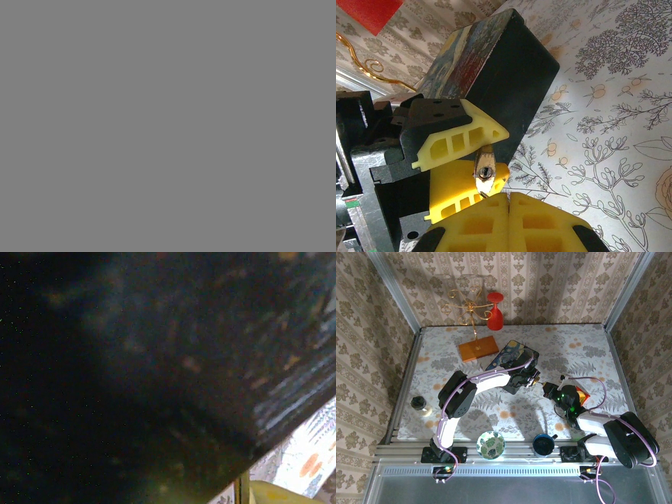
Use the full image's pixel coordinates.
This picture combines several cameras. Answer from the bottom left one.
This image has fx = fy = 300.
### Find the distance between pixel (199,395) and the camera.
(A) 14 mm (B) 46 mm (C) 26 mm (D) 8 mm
(B) 46 mm

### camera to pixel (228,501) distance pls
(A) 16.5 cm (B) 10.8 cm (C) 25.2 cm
(C) 25.2 cm

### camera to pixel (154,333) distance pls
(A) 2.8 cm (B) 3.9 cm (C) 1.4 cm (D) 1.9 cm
(B) 3.9 cm

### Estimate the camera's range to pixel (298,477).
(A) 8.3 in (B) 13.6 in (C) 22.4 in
(B) 13.6 in

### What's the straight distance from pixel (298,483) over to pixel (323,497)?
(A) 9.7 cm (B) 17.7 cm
(B) 17.7 cm

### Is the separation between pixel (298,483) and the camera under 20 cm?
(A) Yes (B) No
(B) No

